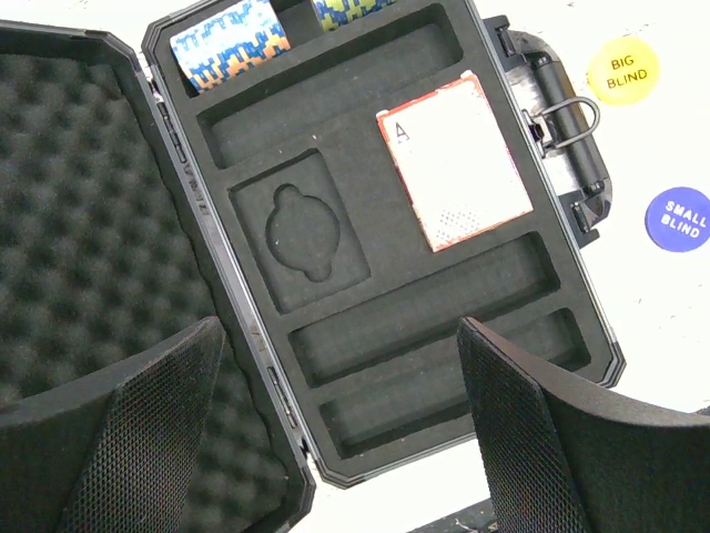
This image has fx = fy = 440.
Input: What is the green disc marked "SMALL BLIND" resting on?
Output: The disc is blue, not green; it rests on a white surface.
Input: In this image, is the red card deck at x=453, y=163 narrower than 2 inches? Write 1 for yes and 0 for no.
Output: 0
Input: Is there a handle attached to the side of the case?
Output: Yes, there is.
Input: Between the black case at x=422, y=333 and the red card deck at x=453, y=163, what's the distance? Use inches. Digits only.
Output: 4.5
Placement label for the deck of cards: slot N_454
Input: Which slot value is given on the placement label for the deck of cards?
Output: Slot N_454
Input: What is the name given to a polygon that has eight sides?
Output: A polygon with eight sides is called an octagon.
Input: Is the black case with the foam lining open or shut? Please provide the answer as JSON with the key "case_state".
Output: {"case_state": "open"}
